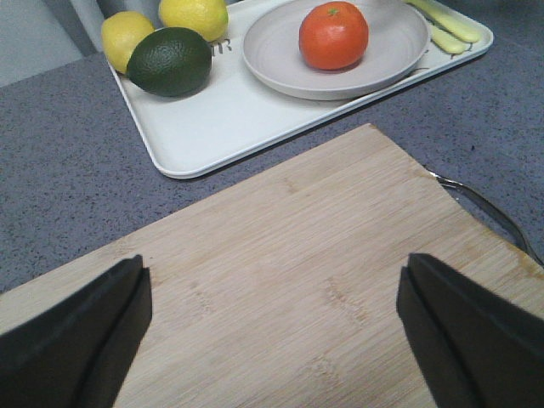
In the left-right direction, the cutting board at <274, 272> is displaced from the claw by 4 mm right.
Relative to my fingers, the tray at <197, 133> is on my left.
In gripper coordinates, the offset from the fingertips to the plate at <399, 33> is 151 mm right, 67 mm up and 410 mm forward.
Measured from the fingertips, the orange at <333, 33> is 342 mm away.
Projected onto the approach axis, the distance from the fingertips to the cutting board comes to 144 mm.
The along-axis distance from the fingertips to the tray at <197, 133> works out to 296 mm.
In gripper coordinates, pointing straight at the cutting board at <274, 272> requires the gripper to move down.
